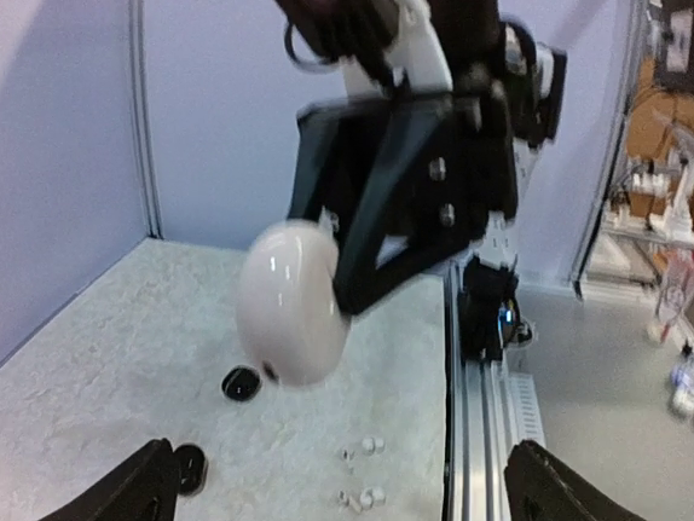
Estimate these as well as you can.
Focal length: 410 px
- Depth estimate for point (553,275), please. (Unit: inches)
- about 33.1 in
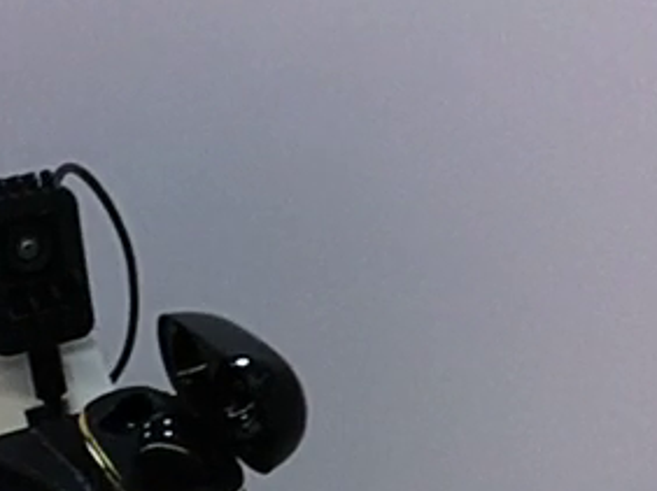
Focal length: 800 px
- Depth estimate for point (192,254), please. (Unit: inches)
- about 27.7 in
